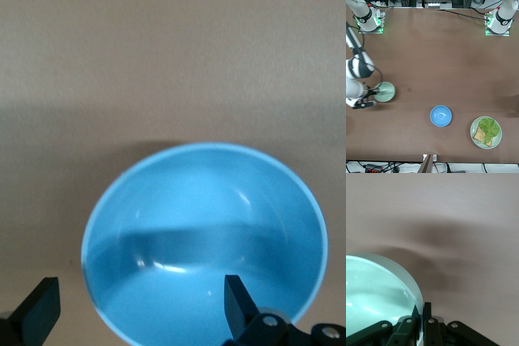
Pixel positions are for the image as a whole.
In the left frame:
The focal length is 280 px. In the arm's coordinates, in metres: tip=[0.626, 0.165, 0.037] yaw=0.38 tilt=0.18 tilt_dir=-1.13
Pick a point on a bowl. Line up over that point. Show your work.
Bowl: pixel (205, 231)
Going straight down, the gripper lands at: (146, 248)
Offset right in the image ~ 0.043 m
Offset up in the image ~ 0.012 m
Image right, in the arm's axes = (cos(yaw), sin(yaw)) = (cos(0.38), sin(0.38)) = (0.929, 0.371)
Image up, in the arm's axes = (-sin(yaw), cos(yaw)) = (-0.371, 0.929)
Move = offset right * image right + offset up * image up = 0.043 * (0.929, 0.371) + 0.012 * (-0.371, 0.929) = (0.035, 0.027) m
Target = tip + move = (0.626, 0.165) + (0.035, 0.027) = (0.661, 0.192) m
Length of the move = sqrt(0.035**2 + 0.027**2) = 0.044 m
Lined up before the move (within 0.02 m)? 0.044 >= 0.02, so no
